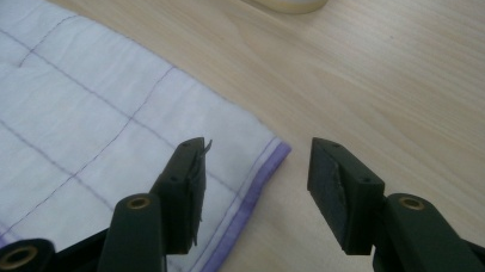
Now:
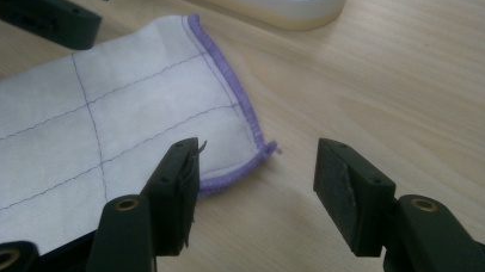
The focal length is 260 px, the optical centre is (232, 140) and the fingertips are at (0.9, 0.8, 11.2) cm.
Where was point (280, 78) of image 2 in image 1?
[268, 48]
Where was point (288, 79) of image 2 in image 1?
[275, 50]
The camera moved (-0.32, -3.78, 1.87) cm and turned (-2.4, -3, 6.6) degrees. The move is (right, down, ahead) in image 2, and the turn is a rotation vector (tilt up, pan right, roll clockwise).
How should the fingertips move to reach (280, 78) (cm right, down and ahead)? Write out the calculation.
Match in image 1: (268, 48)
Lens distortion: small
With the camera's turn undone = (268, 48) rotated by (2.4, 3, -6.6) degrees = (271, 30)
Shift in y = 30 - 78 = -48 px
Pixels from centre = 30 - 140 = -110 px
Depth = (focal length * move down - pixels from centre * move ahead) / shift = (260 * (-3.78) - (-110) * 1.87) / (-48) = (-982.8 - (-205.7)) / (-48) = -777.1 / (-48) = 16.2 cm
Right of the camera = (x - centre x) * depth / focal length = (280 - 232) * 16.2 / 260 = 3.0 cm
Down from the camera = (y - centre y) * depth / focal length = (78 - 140) * 16.2 / 260 = -3.9 cm
Offset = (right, down, depth) - fingertips = (3.0, -3.9, 16.2) - (0.9, 0.8, 11.2) = (2.1, -4.7, 5.0) cm
Is that point where the fingertips would close? no
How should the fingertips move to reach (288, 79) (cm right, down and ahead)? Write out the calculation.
Match in image 1: (275, 50)
Lens distortion: small
With the camera's turn undone = (275, 50) rotated by (2.4, 3, -6.6) degrees = (278, 31)
Shift in y = 31 - 79 = -48 px
Pixels from centre = 31 - 140 = -109 px
Depth = (focal length * move down - pixels from centre * move ahead) / shift = (260 * (-3.78) - (-109) * 1.87) / (-48) = (-982.8 - (-203.83)) / (-48) = -778.97 / (-48) = 16.2 cm
Right of the camera = (x - centre x) * depth / focal length = (288 - 232) * 16.2 / 260 = 3.5 cm
Down from the camera = (y - centre y) * depth / focal length = (79 - 140) * 16.2 / 260 = -3.8 cm
Offset = (right, down, depth) - fingertips = (3.5, -3.8, 16.2) - (0.9, 0.8, 11.2) = (2.6, -4.6, 5.0) cm
Is that point where the fingertips would close? no
